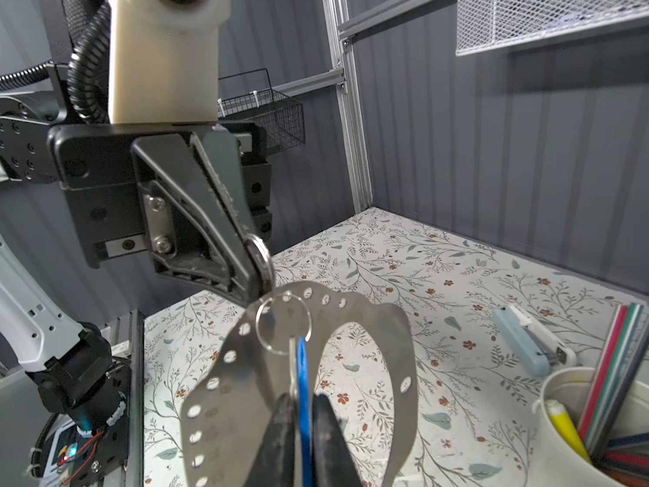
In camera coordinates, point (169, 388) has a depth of 0.49 meters.
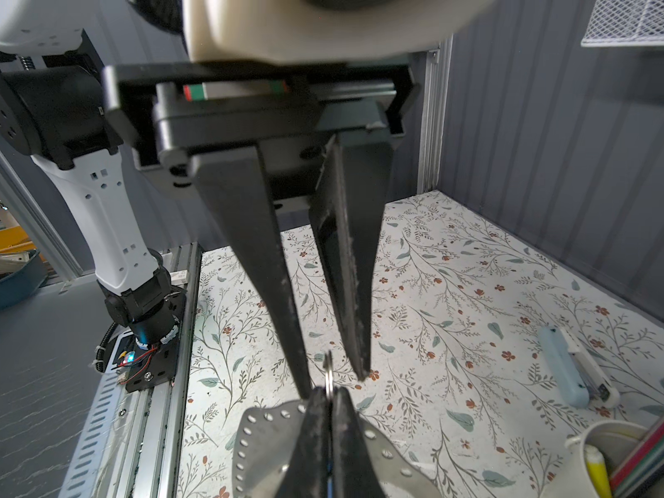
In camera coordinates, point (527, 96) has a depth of 0.57 meters.
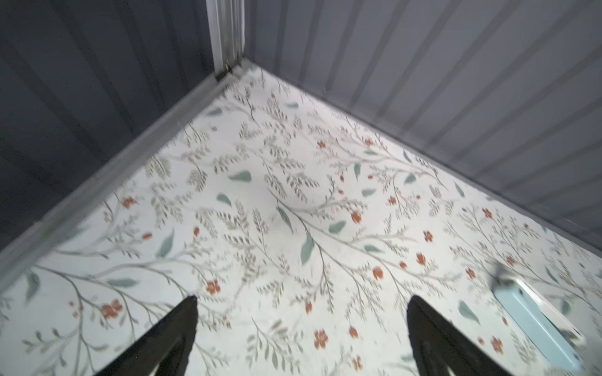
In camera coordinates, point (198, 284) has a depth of 0.23 meters.
